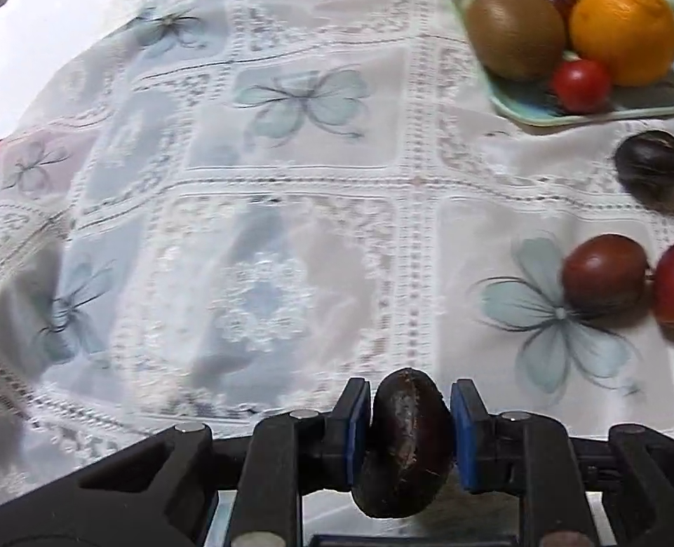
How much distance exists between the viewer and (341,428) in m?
0.110

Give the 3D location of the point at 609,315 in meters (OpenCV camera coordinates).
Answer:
(0.123, 0.020, 0.213)

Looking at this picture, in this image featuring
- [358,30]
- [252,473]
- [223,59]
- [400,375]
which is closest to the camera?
[252,473]

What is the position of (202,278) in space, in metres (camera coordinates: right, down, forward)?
(-0.063, 0.002, 0.238)

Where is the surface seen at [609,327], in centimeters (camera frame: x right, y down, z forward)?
(12.2, 2.5, 21.2)

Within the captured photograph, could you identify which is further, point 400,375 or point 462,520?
point 462,520

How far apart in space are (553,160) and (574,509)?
0.229 metres

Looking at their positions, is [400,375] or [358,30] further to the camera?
[358,30]

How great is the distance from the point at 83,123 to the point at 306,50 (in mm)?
225

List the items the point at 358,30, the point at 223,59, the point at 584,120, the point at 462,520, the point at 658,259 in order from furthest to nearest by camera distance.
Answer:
the point at 223,59, the point at 358,30, the point at 584,120, the point at 658,259, the point at 462,520

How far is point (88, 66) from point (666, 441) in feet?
1.677

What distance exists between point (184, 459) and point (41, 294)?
249 millimetres

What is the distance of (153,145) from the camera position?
0.305 meters

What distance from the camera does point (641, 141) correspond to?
226 millimetres

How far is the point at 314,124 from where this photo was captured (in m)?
0.272

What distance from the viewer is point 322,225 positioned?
0.242 meters

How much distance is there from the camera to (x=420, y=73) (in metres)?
0.289

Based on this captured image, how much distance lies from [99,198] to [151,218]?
80 millimetres

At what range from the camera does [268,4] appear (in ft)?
1.123

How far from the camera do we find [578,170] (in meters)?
0.253

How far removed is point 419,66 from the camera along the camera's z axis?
11.46 inches

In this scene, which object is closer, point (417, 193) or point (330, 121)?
point (417, 193)

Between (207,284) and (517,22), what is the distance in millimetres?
216
